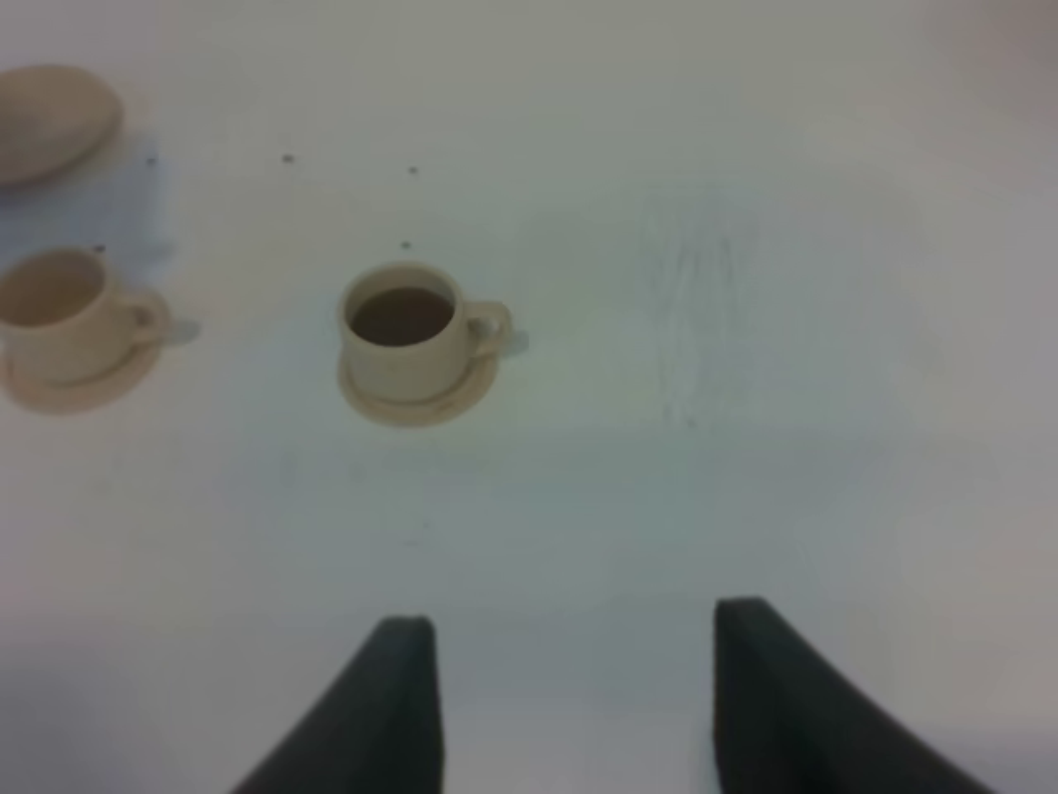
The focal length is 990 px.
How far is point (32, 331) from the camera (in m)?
0.440
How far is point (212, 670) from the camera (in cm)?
39.1
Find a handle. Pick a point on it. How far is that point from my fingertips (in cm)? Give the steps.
Where the fingertips would meet: at (564, 658), depth ≈ 12.0 cm
Handle: at (483, 313), depth ≈ 46.0 cm
Ahead = object depth - fingertip depth = 46.0 - 12.0 = 34.0 cm
Right of the fingertips ≈ -2.4 cm
Down from the fingertips ≈ -7.2 cm
Straight-line distance = √(ahead² + right² + down²) = √(34.0² + (-2.4)² + (-7.2)²) = 34.8 cm
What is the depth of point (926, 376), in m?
0.464
